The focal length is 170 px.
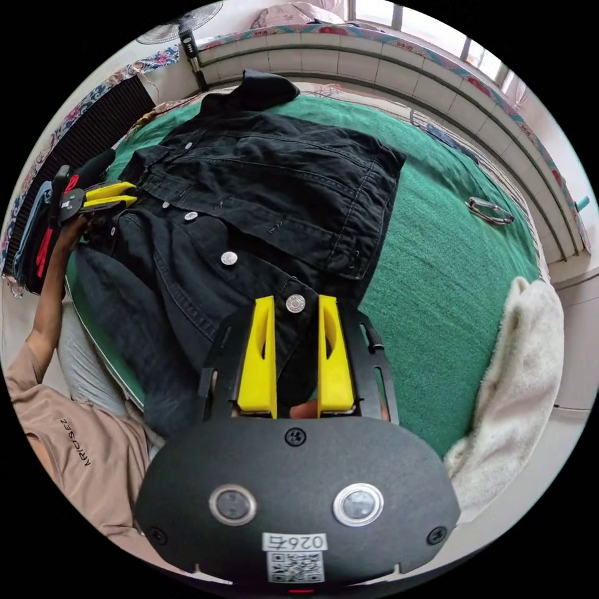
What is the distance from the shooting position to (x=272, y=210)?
0.583 ft

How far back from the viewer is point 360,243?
0.162m

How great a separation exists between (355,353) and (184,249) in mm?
194

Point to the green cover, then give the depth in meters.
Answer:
(449, 269), 0.172 meters

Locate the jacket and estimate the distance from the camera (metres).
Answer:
[262,168], 0.183 metres

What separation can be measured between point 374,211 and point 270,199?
118 millimetres

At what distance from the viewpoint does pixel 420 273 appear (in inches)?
6.85

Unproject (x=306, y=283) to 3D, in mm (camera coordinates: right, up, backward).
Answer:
(5, 18, -163)

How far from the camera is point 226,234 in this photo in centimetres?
17.6

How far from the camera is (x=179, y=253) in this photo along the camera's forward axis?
16.1cm

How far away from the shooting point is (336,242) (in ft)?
0.537

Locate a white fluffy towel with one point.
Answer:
[518, 374]

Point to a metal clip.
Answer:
[491,210]

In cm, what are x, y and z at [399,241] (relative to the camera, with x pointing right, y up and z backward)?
(11.6, 7.2, -17.9)

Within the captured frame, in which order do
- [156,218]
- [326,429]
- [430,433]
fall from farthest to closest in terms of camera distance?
1. [156,218]
2. [430,433]
3. [326,429]

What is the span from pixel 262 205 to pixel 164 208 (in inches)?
6.39

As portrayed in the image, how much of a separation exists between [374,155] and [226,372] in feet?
0.972

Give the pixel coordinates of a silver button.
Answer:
(296, 302)

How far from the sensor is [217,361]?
0.074 metres

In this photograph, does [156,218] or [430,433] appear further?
[156,218]

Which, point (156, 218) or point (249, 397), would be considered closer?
point (249, 397)

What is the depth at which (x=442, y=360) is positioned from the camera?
0.524ft
